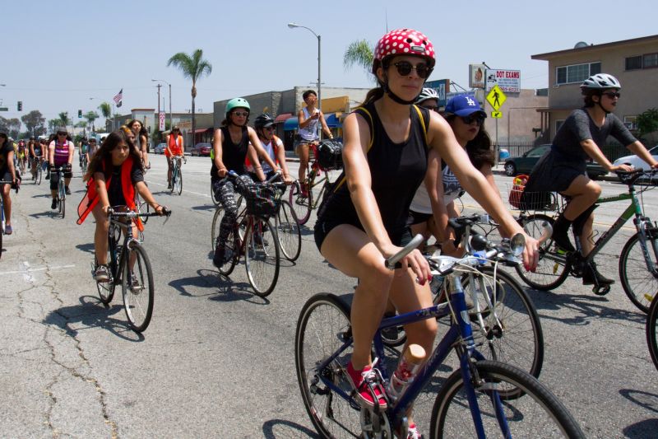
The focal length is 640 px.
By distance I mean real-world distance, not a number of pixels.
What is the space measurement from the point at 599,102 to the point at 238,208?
3799 mm

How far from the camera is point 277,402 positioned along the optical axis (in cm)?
400

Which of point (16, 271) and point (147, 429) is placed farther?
point (16, 271)

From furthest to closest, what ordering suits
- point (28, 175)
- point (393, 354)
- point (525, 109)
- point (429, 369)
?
1. point (525, 109)
2. point (28, 175)
3. point (393, 354)
4. point (429, 369)

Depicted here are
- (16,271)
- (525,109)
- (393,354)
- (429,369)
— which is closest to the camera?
(429,369)

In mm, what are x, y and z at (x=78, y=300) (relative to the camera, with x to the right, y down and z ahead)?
(-2612, 841, 6648)

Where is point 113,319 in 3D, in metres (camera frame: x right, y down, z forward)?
(-2.01, 0.93, 5.95)

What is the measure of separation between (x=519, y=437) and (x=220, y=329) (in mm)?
3590

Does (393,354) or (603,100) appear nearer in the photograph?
(393,354)

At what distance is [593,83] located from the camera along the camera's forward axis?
578cm

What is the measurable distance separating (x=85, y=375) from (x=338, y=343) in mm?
2203

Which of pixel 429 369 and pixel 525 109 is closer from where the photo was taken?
pixel 429 369

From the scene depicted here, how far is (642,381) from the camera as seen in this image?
416 centimetres

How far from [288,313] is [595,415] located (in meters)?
3.01

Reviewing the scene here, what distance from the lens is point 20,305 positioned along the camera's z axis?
6.50m

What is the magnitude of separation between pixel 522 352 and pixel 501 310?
0.28m

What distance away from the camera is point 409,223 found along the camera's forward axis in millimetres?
3562

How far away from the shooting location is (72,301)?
6617 mm

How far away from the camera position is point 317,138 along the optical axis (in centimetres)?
1235

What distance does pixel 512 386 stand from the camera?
2248 millimetres

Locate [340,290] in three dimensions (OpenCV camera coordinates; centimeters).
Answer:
(12, 75, 673)

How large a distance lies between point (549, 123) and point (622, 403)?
1444 inches

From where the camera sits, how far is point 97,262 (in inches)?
243
